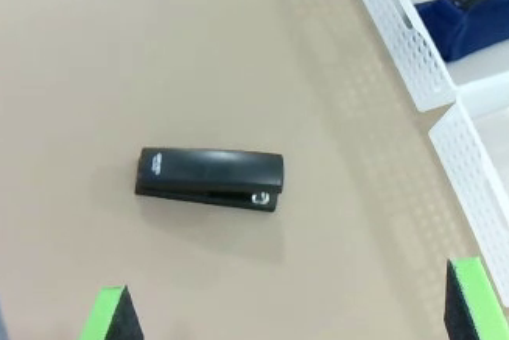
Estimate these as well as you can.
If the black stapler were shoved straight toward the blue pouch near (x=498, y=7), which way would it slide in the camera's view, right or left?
Right.
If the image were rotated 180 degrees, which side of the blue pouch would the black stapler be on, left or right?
Right.
